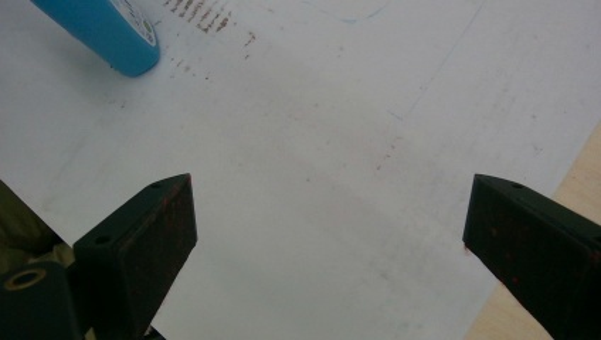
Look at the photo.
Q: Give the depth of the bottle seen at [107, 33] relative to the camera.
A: In camera coordinates, the bottle seen at [107, 33] has a depth of 274 millimetres.
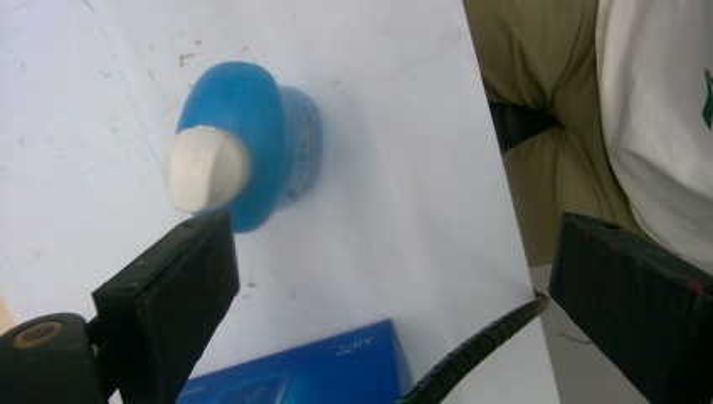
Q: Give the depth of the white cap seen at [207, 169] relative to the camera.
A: In camera coordinates, the white cap seen at [207, 169] has a depth of 132 millimetres.
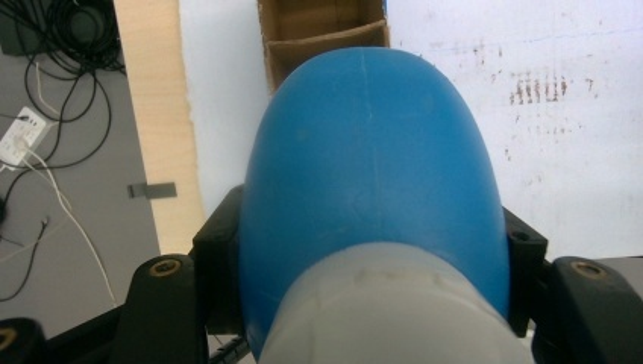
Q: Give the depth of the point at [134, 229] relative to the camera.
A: In camera coordinates, the point at [134, 229] has a depth of 1190 millimetres.
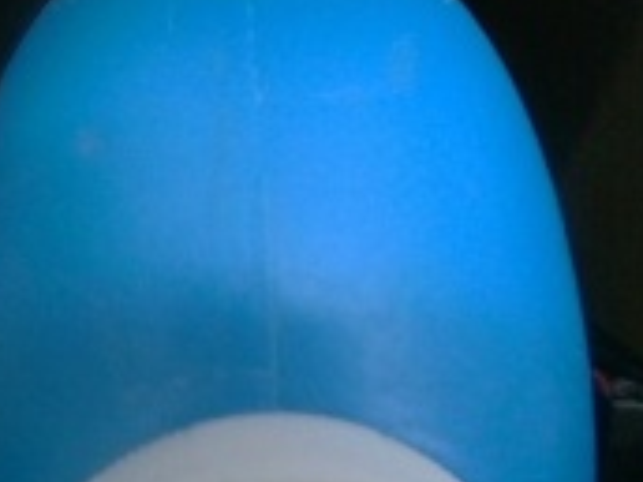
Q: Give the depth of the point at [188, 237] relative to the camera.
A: In camera coordinates, the point at [188, 237] has a depth of 69 millimetres.
